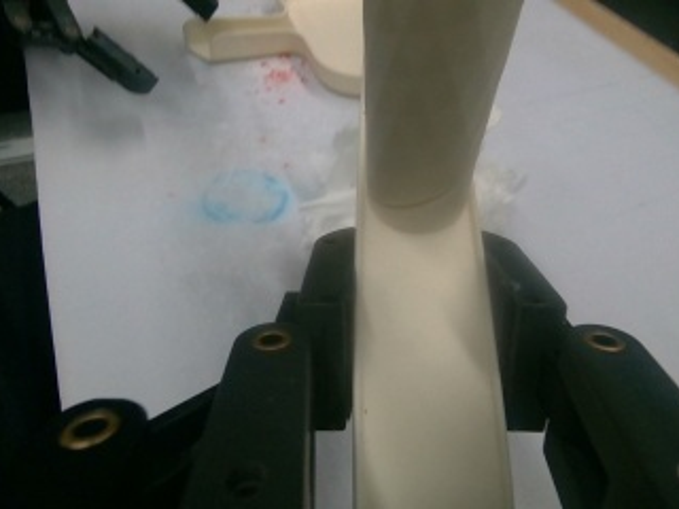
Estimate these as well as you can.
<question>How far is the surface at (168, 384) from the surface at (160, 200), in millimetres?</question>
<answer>The distance is about 113 mm.</answer>
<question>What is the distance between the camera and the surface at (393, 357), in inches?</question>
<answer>3.2 in, roughly.</answer>
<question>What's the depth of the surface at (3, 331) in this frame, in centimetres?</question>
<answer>That's 27.4 cm.</answer>
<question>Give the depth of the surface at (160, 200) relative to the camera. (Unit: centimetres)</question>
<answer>It's 27.2 cm away.</answer>
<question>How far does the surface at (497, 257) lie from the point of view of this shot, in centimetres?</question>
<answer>I'd estimate 9.2 cm.</answer>
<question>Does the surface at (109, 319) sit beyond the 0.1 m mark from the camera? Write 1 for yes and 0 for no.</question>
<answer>1</answer>
